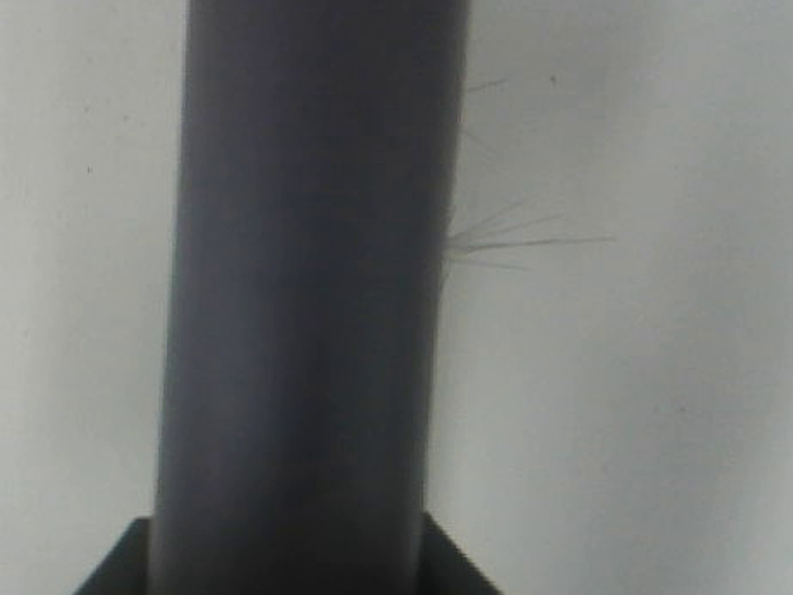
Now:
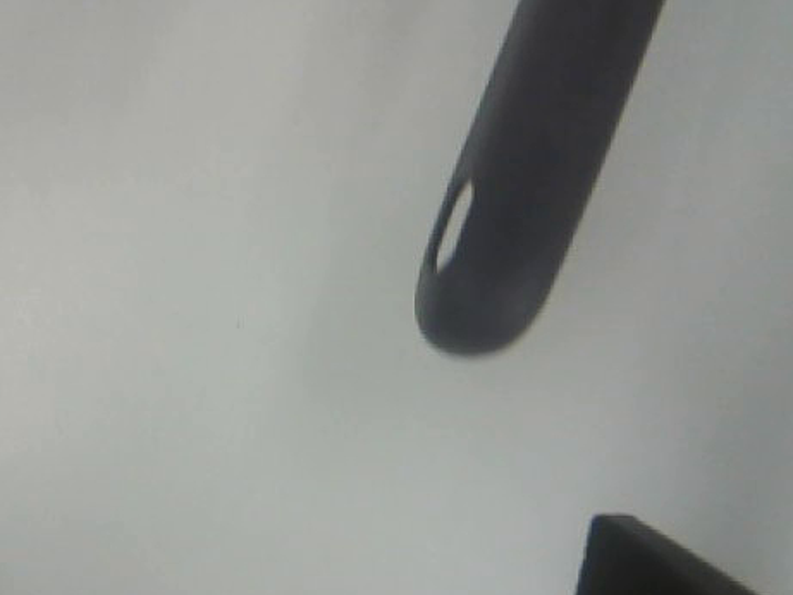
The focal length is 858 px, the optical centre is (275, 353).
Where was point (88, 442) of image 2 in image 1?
out of view
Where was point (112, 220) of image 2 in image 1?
out of view
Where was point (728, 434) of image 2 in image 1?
out of view
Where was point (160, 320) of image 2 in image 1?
out of view
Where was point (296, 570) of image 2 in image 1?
out of view
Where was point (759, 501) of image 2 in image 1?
out of view
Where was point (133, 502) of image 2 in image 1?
out of view
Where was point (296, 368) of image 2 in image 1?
out of view
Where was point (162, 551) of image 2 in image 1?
out of view
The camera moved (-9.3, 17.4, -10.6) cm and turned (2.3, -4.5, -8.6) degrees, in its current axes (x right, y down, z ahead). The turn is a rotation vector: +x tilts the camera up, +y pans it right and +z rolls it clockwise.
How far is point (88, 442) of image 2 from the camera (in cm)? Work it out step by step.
Same point in image 1: out of view, so can't triangulate
Depth by eye: about 32.9 cm
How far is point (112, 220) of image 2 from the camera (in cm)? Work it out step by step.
Same point in image 1: out of view, so can't triangulate
Depth by eye: about 31.8 cm
